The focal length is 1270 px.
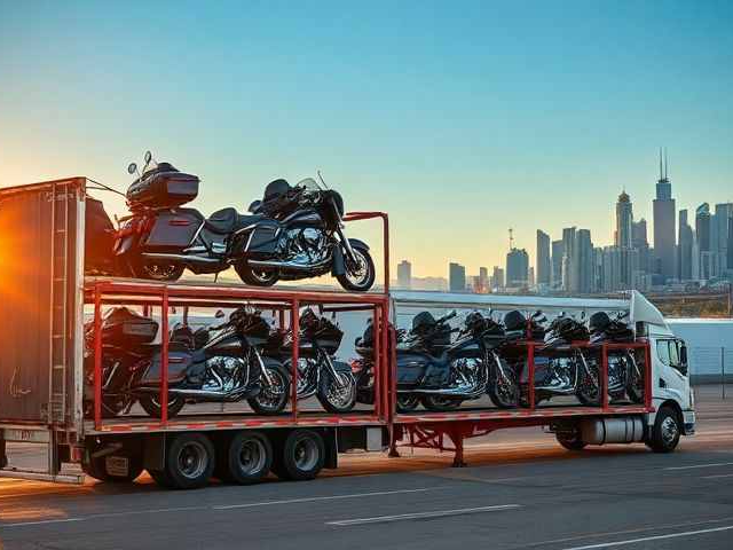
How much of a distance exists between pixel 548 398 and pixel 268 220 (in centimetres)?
687

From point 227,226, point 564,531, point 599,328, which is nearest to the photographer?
point 564,531

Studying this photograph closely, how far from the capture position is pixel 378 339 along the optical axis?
2042 centimetres

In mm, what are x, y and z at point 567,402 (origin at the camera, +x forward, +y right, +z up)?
(23943, 3794, -2410)

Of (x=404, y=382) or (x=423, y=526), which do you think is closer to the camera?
(x=423, y=526)

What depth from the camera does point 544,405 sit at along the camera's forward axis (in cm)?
2341

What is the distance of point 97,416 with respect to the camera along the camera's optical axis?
1615 centimetres

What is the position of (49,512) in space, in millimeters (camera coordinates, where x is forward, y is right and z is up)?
(14815, -3694, -2773)

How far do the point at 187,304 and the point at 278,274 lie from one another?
4.85ft

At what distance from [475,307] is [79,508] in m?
9.34

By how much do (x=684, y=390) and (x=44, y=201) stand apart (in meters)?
14.6

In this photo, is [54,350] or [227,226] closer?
[54,350]

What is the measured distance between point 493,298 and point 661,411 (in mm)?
4951

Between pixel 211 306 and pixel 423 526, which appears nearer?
pixel 423 526

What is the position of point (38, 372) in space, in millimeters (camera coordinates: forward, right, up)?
(16340, -4222, -1260)

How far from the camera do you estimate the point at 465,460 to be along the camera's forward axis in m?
22.7

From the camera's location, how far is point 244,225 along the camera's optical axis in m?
19.4

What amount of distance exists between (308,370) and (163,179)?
393 cm

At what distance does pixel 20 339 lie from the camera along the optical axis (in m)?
16.6

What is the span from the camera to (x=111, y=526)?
44.4 ft

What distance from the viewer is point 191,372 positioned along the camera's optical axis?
18.0 metres

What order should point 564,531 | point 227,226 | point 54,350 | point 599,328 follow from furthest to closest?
point 599,328 → point 227,226 → point 54,350 → point 564,531

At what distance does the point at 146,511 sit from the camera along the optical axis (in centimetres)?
1491
